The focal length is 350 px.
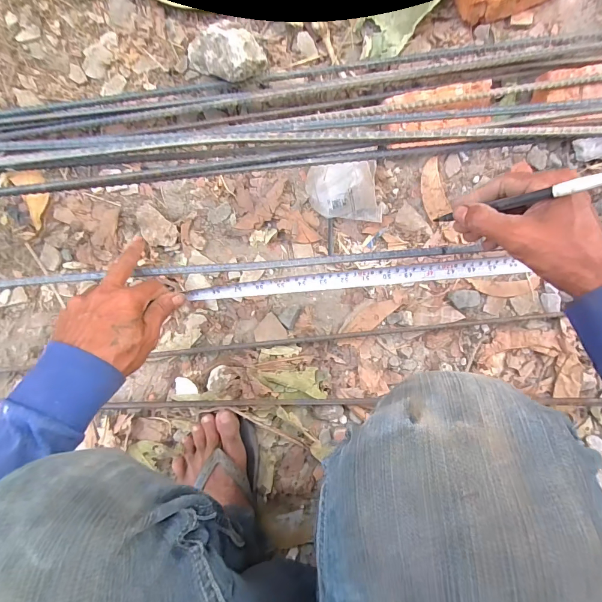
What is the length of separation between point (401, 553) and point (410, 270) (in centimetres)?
31.9

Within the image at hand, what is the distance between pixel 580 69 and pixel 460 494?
2.083 ft

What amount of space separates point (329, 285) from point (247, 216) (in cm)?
20.6

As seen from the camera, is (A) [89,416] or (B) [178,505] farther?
(A) [89,416]

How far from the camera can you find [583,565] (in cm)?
13.1

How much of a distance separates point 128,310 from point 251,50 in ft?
1.241

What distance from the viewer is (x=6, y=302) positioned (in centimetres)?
52.6

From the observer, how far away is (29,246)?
0.521m

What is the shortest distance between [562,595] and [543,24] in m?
0.724

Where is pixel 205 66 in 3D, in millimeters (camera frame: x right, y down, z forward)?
(-133, -328, 490)

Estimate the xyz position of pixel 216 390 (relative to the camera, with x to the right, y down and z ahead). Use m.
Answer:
(-0.132, 0.139, 0.550)

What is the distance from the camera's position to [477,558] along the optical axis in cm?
13.2

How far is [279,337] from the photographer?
1.806 feet

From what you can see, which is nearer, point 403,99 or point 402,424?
point 402,424

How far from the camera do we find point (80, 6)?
495 millimetres

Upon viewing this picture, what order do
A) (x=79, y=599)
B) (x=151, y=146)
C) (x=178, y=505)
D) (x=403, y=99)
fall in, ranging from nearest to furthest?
(x=79, y=599) → (x=178, y=505) → (x=151, y=146) → (x=403, y=99)

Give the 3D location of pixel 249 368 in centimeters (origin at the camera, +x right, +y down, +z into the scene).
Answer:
(-7.7, 10.2, 53.5)

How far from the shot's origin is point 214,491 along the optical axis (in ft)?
1.638

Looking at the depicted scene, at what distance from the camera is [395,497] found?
0.489 feet

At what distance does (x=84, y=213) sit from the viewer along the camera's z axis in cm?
53.1

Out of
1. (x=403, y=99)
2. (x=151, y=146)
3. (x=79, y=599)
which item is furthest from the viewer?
(x=403, y=99)

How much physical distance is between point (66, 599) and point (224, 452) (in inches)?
16.11
